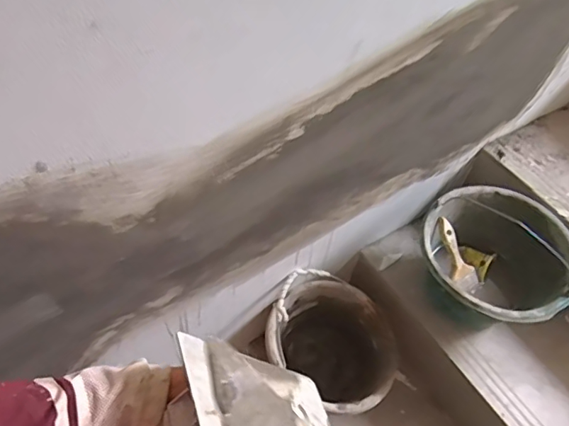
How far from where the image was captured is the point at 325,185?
0.772 meters

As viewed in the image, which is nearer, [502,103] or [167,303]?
[167,303]

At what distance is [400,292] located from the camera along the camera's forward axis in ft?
3.429

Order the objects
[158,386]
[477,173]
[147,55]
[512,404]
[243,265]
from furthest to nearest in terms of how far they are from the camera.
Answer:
[477,173] → [512,404] → [243,265] → [158,386] → [147,55]

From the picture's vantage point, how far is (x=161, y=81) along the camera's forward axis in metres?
0.449

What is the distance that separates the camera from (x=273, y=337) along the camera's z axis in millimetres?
958

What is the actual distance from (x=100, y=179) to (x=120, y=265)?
0.164 meters

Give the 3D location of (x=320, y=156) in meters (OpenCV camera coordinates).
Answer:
(0.050, -0.079, 0.701)

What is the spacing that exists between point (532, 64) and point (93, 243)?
792mm

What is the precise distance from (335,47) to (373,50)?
0.202 feet

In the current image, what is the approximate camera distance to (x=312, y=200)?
783 mm

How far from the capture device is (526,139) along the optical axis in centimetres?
105.6

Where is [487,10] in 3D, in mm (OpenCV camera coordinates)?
(266, -267, 670)

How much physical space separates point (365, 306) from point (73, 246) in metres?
0.642

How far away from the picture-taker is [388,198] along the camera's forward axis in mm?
963

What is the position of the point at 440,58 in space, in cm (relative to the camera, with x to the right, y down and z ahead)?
(21.3, -21.2, 69.4)

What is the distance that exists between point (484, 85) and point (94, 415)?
75.9 centimetres

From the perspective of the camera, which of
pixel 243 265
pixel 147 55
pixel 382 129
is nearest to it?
pixel 147 55

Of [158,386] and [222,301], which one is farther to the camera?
[222,301]

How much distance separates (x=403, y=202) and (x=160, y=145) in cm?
63.6

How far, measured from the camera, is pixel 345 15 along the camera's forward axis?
1.711 feet

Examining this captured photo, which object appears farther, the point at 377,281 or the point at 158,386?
the point at 377,281

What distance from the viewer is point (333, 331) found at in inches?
42.78
